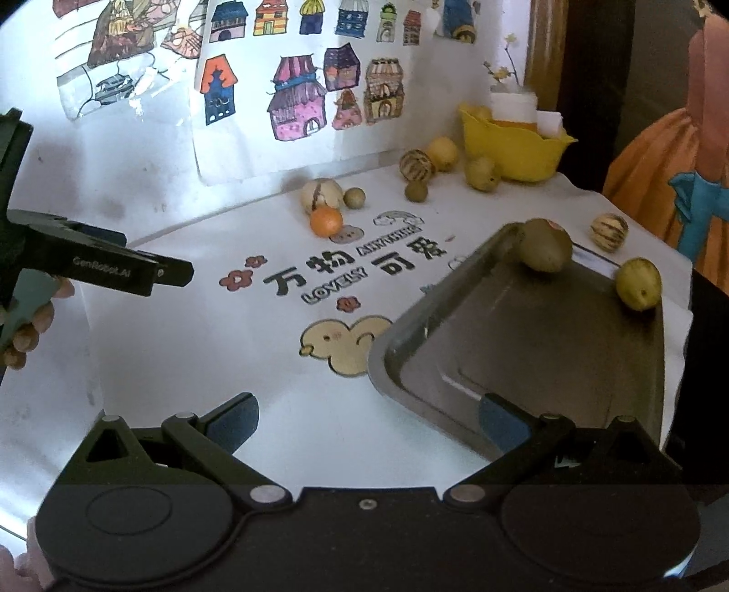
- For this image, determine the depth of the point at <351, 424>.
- 19.2cm.
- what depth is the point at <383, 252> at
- 32.8cm.
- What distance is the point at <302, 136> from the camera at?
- 38.2cm.
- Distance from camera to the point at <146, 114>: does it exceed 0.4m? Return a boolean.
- False
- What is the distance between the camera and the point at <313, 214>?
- 33.7cm.
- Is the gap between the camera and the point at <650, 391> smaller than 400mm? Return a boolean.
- True
